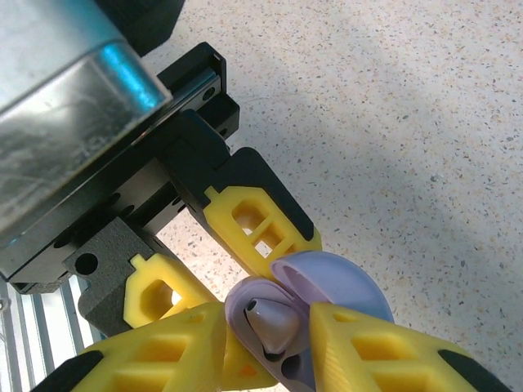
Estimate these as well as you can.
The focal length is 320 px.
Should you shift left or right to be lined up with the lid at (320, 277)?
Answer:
The lid at (320, 277)? right.
